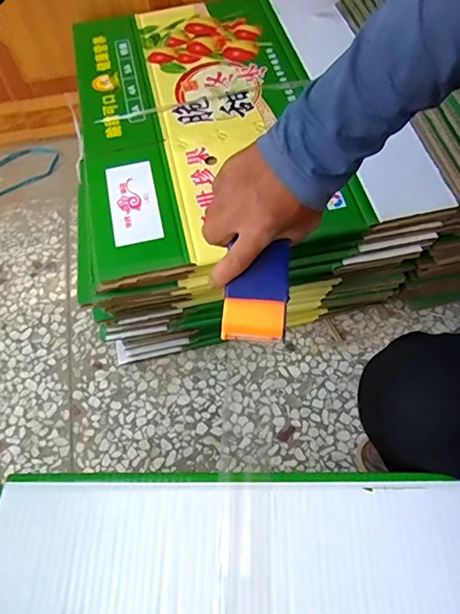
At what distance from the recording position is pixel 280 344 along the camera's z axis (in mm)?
823

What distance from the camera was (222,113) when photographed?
74.9 cm

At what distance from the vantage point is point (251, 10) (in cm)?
91.3

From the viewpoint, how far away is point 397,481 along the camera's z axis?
35.1cm

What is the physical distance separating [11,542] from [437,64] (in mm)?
465

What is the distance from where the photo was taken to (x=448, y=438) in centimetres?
33.6

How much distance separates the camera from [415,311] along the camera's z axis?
0.837 m

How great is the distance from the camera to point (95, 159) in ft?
2.327

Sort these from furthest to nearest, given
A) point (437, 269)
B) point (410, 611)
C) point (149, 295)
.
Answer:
point (437, 269) > point (149, 295) > point (410, 611)

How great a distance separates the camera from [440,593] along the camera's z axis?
310 millimetres

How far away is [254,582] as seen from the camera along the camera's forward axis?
1.059 ft

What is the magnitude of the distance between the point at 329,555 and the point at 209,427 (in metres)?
0.445

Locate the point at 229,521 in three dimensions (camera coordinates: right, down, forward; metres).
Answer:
(0.000, 0.170, 0.346)

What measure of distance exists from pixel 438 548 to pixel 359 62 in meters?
0.362

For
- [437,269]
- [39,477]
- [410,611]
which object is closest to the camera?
[410,611]

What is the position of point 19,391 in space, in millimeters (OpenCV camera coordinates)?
(-378, 153, 806)

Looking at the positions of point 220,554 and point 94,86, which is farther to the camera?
point 94,86

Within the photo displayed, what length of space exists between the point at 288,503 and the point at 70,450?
519mm

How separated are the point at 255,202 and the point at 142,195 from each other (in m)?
0.332

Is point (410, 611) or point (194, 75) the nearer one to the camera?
point (410, 611)

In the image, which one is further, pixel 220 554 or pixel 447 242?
pixel 447 242

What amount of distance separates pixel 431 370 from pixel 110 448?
57.1cm

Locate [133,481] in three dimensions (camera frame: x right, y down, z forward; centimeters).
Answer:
(-8.0, 14.4, 36.4)
